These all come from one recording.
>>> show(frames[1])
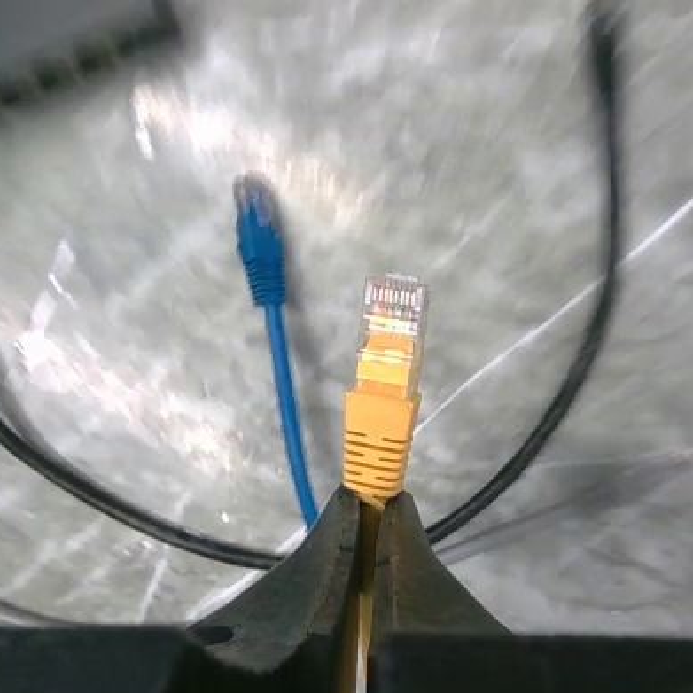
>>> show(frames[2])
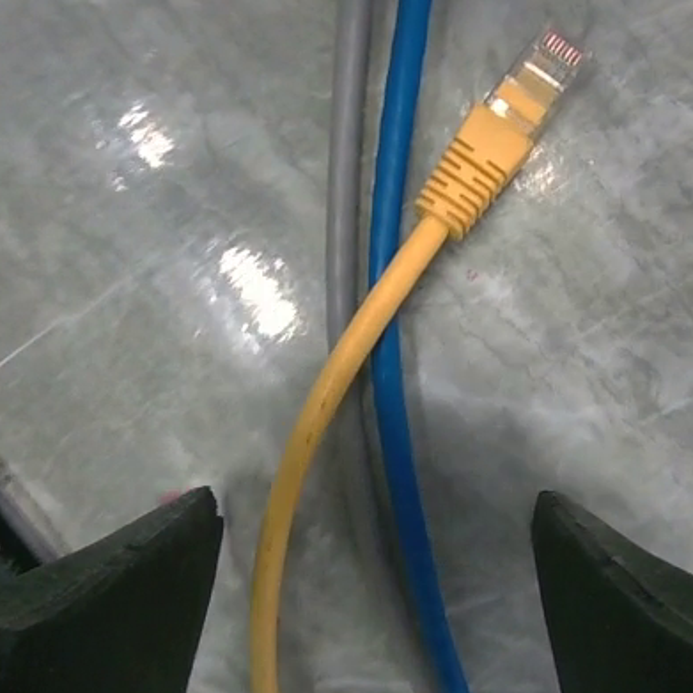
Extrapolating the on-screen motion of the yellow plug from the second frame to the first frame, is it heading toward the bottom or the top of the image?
the bottom
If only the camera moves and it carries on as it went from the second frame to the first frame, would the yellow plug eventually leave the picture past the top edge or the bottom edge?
the bottom edge
